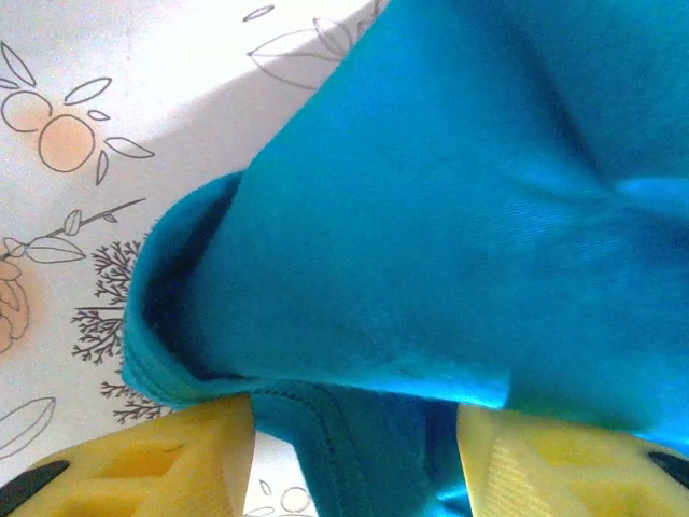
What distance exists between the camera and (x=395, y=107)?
90 millimetres

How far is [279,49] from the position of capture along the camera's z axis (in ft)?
0.322

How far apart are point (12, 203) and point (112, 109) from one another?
30 mm

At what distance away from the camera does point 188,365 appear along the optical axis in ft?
0.282

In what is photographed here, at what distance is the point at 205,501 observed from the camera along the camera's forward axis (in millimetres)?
66

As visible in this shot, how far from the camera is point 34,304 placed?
0.310ft

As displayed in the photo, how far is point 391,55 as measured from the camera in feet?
0.304

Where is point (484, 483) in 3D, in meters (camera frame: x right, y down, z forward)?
(0.025, 0.042, 0.077)

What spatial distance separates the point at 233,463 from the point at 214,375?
1.7 centimetres

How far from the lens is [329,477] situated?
101 millimetres

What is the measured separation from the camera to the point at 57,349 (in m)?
0.096

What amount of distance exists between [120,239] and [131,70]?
0.038 m

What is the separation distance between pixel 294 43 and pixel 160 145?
0.129ft

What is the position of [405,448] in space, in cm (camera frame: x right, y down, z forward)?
(1.4, 4.7, 10.3)
